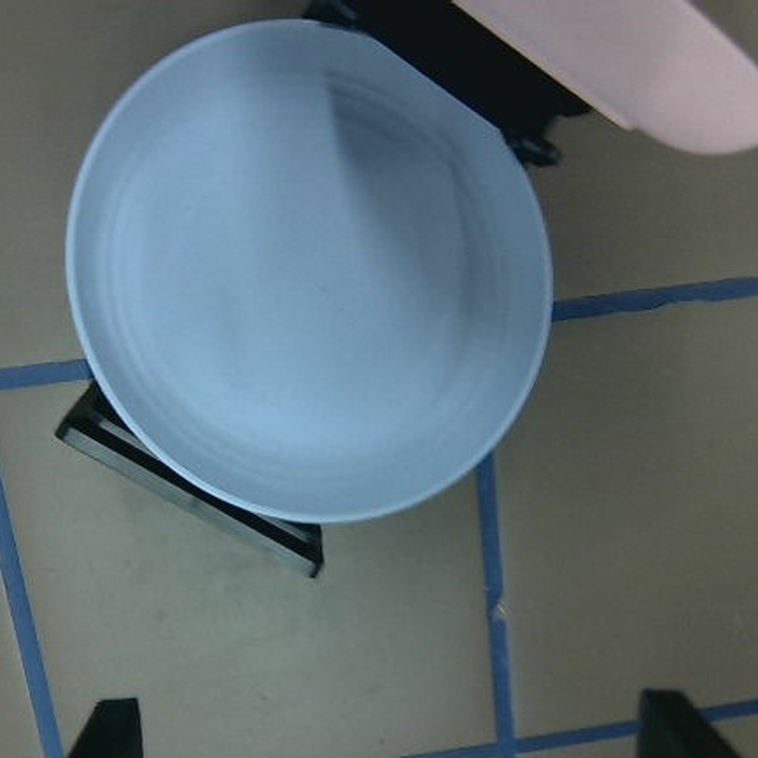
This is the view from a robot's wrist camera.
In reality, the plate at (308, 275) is 20.1 cm wide.
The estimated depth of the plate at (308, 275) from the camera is 36.4 cm.
